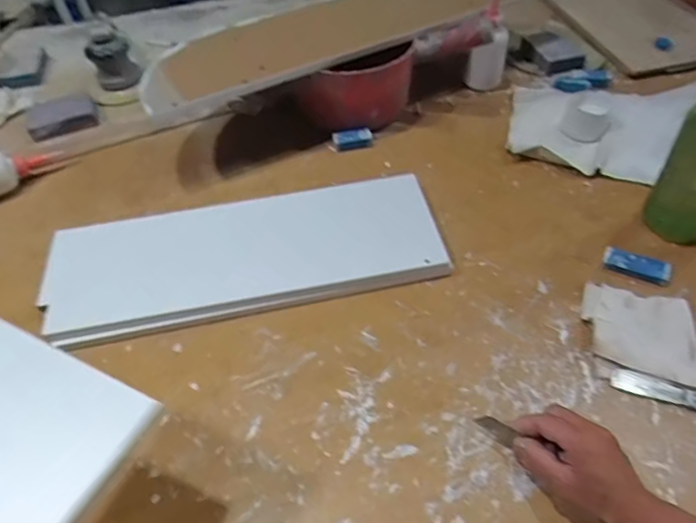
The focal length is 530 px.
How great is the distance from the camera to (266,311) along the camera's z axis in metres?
0.594

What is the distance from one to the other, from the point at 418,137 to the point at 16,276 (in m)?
0.558

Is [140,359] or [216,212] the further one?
[216,212]

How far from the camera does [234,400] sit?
1.727 feet

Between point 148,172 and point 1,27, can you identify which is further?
point 1,27

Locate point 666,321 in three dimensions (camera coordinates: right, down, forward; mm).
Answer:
(333, 62, 544)

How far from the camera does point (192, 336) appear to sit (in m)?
0.581

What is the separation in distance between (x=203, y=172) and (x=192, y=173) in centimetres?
1.5

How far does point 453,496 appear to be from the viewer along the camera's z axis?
17.88 inches

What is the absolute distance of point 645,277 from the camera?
59.0 cm

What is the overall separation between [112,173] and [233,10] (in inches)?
20.07

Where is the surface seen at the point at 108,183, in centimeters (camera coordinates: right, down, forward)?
(-34.4, -11.2, 76.7)

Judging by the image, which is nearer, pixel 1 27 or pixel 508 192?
pixel 508 192

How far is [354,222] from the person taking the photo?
0.633 meters

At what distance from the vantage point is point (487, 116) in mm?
808

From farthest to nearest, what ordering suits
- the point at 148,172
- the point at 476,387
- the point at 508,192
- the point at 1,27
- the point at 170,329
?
the point at 1,27
the point at 148,172
the point at 508,192
the point at 170,329
the point at 476,387

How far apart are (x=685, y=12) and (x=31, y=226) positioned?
1.137 metres

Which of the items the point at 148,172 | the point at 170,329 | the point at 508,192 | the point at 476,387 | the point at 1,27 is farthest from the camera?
the point at 1,27

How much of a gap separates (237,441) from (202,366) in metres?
0.094

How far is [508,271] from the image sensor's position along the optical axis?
2.006 feet

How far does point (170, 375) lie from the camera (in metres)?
0.553

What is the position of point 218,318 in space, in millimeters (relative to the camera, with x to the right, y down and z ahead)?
(-144, 63, 593)

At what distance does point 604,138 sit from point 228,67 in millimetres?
553
